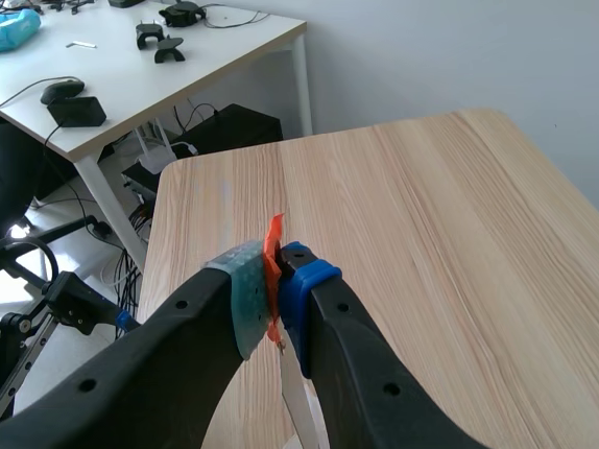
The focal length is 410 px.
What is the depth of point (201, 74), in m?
0.910
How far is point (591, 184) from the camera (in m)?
0.877
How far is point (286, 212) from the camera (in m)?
0.588
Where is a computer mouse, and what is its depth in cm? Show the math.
Position in the image: (71, 88)
Edges: (40, 96), (83, 84)
Size in the image = √((83 - 40)² + (96 - 84)²) = 45 px
True size ≈ 9.2 cm
Distance from the camera = focal length · true size / size in the image = 410 · 9.2 / 45 = 83.8 cm
